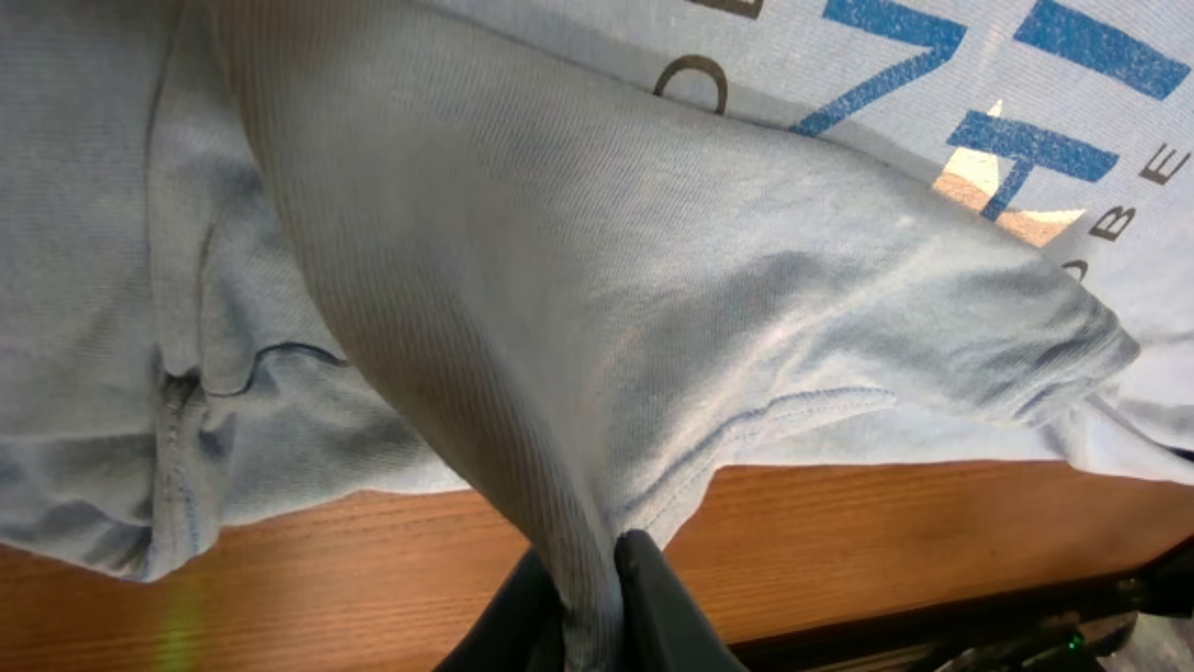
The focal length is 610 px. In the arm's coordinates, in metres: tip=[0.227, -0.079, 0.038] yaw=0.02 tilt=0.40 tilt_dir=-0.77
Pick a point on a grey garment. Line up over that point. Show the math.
Grey garment: at (631, 282)
Spot straight below the gripper: (531, 349)
Offset right in the image: about 0.020 m
Offset up in the image: about 0.017 m
Image right, in the arm's axes = (cos(yaw), sin(yaw)) = (cos(0.02), sin(0.02)) = (1.000, 0.020)
Image up, in the arm's axes = (-sin(yaw), cos(yaw)) = (-0.020, 1.000)
Move = offset right * image right + offset up * image up = 0.020 * (1.000, 0.020) + 0.017 * (-0.020, 1.000) = (0.020, 0.017) m
New position = tip + move = (0.227, -0.079) + (0.020, 0.017) = (0.247, -0.062) m
Distance to move = sqrt(0.020^2 + 0.017^2) = 0.026 m
Already lined up (within 0.02 m)? 0.026 >= 0.02, so no
